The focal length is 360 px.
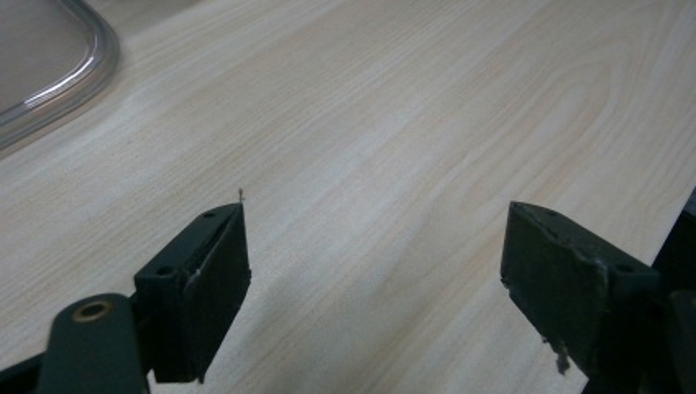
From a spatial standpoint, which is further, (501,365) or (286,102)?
(286,102)

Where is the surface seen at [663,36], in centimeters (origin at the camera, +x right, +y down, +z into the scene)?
(18.6, -9.3, 20.7)

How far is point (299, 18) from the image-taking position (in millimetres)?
195

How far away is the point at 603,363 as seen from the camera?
65 millimetres

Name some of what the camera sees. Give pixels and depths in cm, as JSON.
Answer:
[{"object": "flat brownish translucent lid", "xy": [41, 56], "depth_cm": 16.6}]

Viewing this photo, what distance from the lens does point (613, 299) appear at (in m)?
0.06

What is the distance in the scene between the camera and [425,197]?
14.5cm

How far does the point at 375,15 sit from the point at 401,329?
0.550 feet

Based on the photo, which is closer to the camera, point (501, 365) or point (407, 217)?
point (501, 365)

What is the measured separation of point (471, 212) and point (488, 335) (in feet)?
0.15

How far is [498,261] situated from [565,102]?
0.10 m

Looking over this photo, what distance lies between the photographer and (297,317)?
0.391 feet

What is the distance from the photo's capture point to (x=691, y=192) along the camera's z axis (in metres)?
0.16

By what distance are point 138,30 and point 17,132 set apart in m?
0.07

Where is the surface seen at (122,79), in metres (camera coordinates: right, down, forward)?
(-0.106, -0.055, 0.166)

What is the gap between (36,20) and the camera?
17.8 cm

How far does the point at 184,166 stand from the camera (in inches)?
5.72
